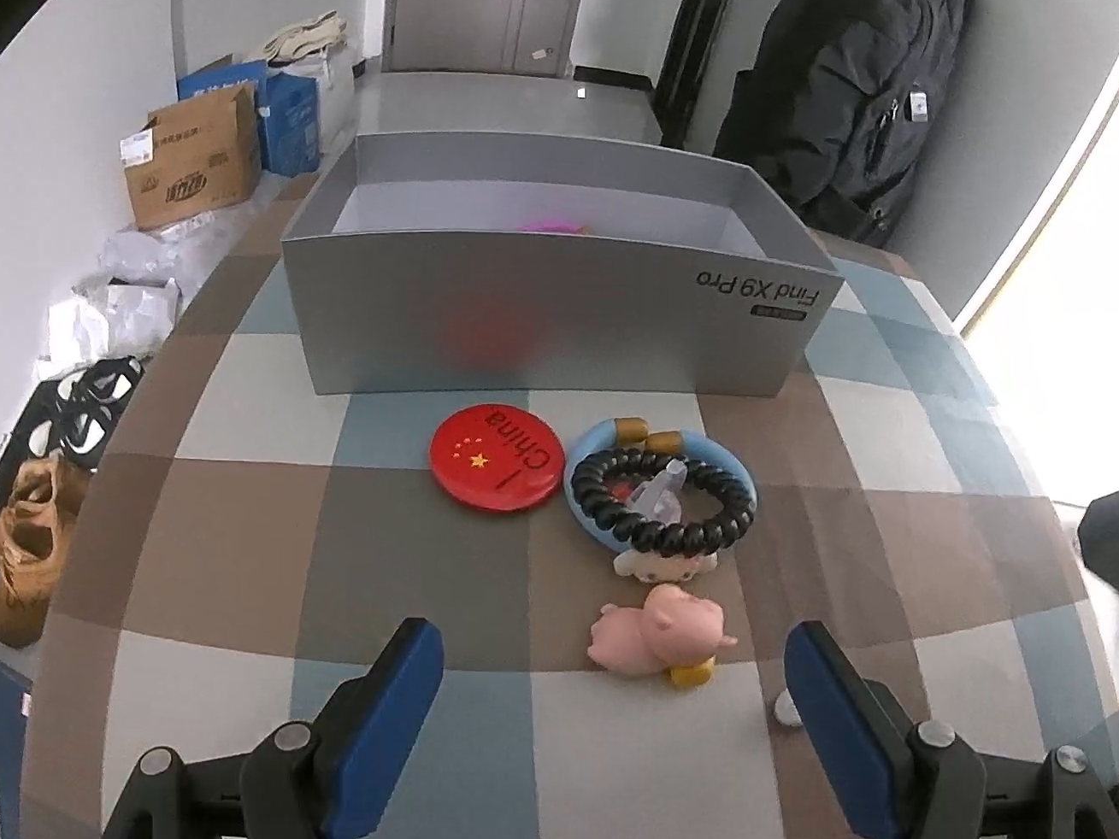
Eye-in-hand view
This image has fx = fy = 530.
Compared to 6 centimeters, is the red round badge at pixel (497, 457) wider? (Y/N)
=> N
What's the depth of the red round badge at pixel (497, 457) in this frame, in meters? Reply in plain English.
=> The camera sees the red round badge at pixel (497, 457) at a depth of 0.155 meters.
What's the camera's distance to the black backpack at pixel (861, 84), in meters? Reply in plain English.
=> Along the camera's viewing axis, the black backpack at pixel (861, 84) is 0.322 meters out.
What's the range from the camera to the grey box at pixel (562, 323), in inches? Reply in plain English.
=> Relative to the camera, the grey box at pixel (562, 323) sits at a depth of 6.2 inches.
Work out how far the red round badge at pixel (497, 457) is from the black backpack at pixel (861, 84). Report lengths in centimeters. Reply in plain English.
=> Going straight from the red round badge at pixel (497, 457) to the black backpack at pixel (861, 84) covers 46.9 centimeters.
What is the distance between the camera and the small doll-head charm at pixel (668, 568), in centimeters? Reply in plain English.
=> The depth of the small doll-head charm at pixel (668, 568) is 14.1 centimeters.
